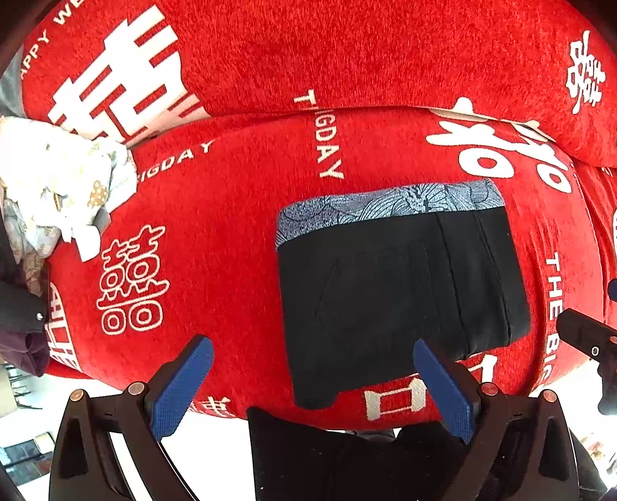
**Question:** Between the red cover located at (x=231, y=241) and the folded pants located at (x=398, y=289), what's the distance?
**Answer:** about 23.2 centimetres

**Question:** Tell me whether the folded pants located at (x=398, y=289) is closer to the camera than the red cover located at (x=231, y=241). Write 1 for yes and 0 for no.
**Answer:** 1

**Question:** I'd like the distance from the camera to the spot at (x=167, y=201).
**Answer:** about 36.3 centimetres

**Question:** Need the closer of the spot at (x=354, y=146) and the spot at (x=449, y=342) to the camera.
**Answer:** the spot at (x=449, y=342)

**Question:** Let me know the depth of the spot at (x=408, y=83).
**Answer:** about 28.1 centimetres

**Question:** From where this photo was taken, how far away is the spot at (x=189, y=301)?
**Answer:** about 32.3 centimetres

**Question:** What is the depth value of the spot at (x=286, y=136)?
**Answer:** about 36.9 centimetres

